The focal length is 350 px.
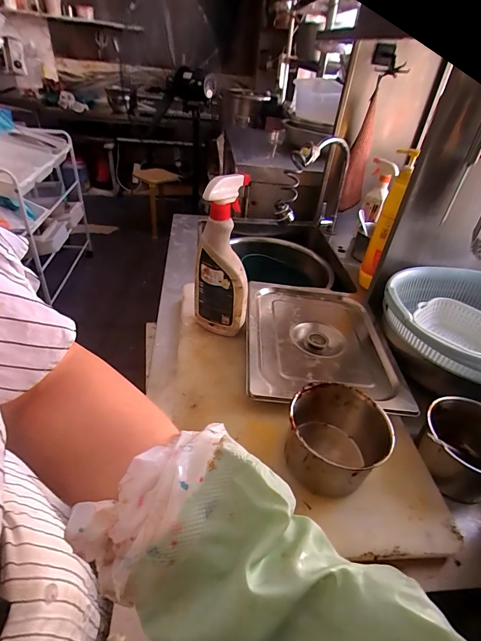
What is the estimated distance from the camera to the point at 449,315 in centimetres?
71.3

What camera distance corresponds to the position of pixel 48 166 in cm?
166.9

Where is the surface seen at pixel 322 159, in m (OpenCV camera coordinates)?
(0.280, -0.550, 1.194)

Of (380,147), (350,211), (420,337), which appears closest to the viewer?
(420,337)

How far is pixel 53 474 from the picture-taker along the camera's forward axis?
0.224 metres

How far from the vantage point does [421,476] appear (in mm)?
464

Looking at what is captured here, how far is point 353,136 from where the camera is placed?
100.3cm

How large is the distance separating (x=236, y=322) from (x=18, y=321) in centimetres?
44.8

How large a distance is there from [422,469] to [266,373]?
0.817ft

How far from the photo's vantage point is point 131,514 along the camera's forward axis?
0.586ft

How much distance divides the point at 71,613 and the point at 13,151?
6.355 ft

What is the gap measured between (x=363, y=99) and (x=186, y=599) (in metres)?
1.114

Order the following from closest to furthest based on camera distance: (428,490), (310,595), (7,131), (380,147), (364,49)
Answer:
(310,595)
(428,490)
(364,49)
(380,147)
(7,131)

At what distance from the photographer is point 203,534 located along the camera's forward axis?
173 mm

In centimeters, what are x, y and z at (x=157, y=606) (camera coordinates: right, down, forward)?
(-4.0, 13.9, 17.0)

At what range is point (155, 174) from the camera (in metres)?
2.445

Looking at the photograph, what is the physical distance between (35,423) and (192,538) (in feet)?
0.403

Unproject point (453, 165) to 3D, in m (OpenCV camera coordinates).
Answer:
(0.383, -0.279, 0.629)

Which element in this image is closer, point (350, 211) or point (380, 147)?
point (350, 211)

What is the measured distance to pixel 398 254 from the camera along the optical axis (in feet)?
2.472

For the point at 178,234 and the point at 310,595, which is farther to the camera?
the point at 178,234

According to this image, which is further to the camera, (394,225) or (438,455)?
(394,225)

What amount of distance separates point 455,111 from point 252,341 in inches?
20.31
